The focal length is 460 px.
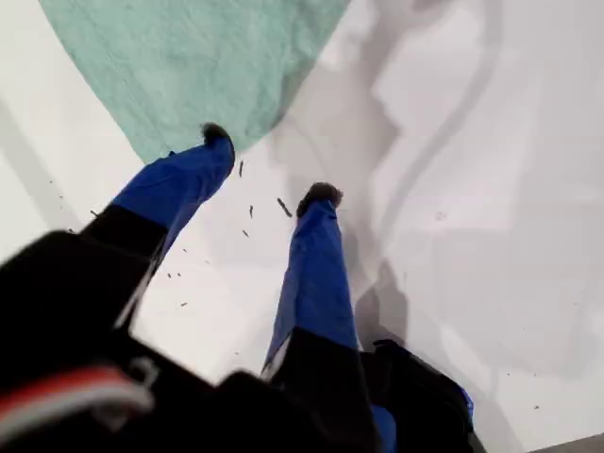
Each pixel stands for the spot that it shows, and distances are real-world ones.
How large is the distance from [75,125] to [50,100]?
0.97 inches

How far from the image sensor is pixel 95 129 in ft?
1.12

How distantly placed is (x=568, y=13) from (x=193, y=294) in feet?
0.98

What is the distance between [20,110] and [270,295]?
0.23m

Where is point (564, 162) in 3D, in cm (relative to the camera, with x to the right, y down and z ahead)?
(14.1, -3.4, 24.8)

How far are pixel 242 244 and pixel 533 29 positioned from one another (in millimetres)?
223

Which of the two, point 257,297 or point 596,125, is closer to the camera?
point 596,125

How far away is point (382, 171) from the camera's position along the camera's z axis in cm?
29.6

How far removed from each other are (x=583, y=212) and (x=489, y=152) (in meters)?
0.06

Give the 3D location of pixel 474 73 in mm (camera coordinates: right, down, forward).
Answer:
(95, -83, 252)

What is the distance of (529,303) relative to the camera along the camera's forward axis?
0.28 m

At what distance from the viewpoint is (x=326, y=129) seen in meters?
0.30

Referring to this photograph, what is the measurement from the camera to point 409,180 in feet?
0.95

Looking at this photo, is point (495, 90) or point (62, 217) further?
point (62, 217)

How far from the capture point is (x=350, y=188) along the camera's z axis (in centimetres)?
30.8

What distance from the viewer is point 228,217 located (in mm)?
338

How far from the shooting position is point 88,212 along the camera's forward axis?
36.6 cm

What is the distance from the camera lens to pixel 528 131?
0.824 feet

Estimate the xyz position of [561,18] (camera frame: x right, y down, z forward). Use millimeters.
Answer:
(130, -103, 231)

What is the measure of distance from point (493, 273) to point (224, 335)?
0.674 feet
